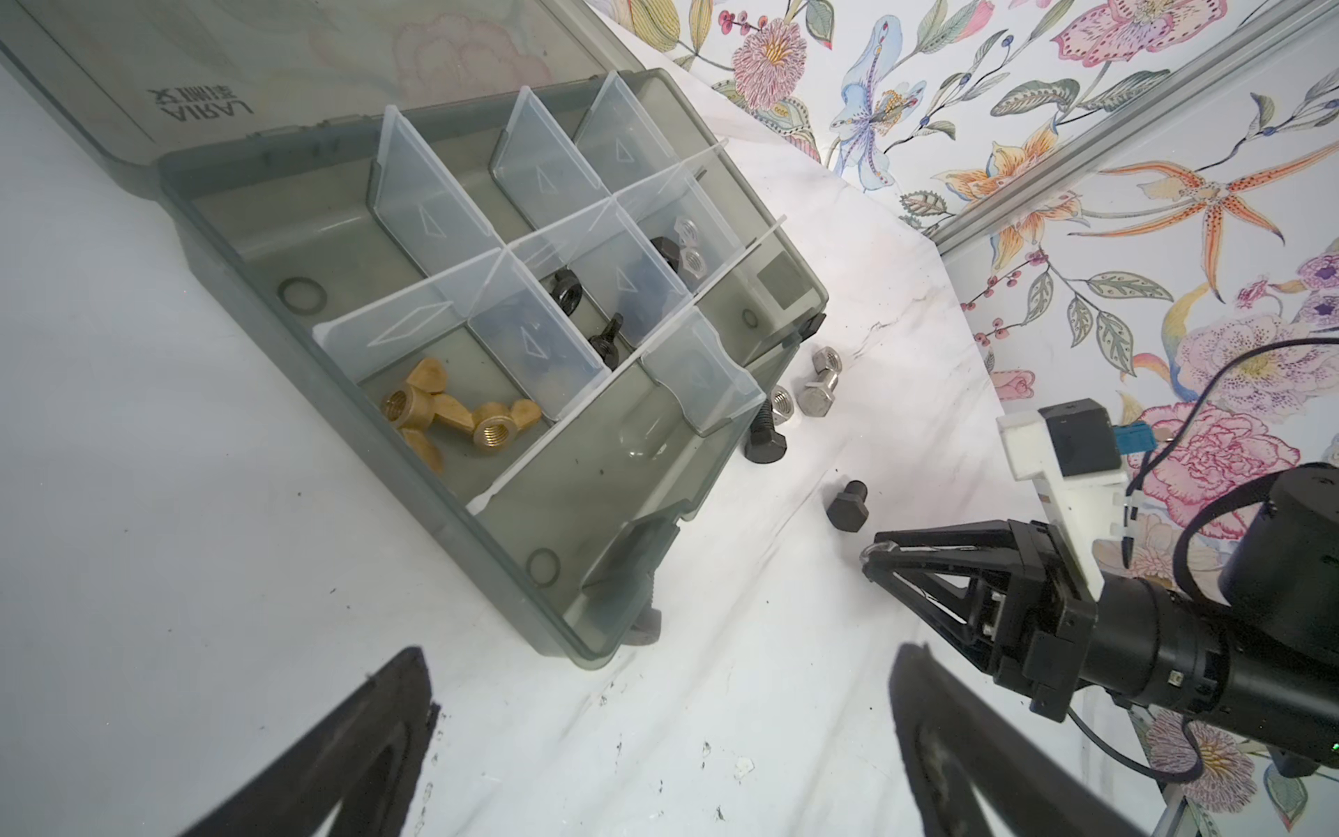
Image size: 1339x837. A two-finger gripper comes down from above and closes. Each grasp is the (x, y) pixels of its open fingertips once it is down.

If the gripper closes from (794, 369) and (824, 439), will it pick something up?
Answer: Yes

